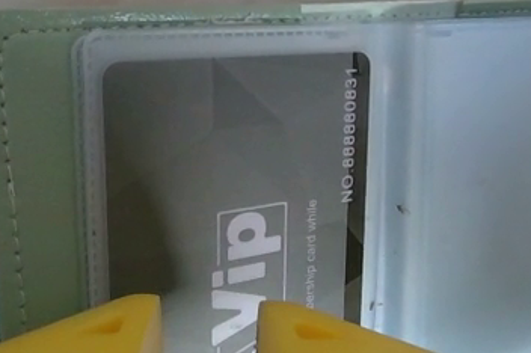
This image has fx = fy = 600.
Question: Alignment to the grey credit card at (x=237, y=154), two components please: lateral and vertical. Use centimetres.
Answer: 0 cm to the right, 2 cm up

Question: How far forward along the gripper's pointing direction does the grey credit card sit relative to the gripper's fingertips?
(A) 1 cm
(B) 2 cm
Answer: B

